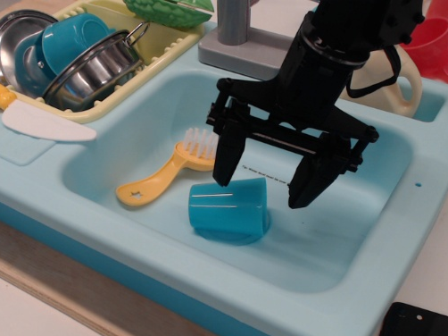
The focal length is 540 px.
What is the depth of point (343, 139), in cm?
33.3
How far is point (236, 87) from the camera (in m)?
0.32
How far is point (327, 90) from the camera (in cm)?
29.9
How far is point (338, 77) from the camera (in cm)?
29.3
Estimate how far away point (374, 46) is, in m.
0.28
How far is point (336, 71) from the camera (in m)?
0.29
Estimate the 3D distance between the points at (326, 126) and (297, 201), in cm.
5.8
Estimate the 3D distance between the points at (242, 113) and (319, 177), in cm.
6.3
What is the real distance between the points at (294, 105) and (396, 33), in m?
0.06
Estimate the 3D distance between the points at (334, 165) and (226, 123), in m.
0.07
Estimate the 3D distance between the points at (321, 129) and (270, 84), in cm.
4.2
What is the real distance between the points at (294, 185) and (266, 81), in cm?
7.8
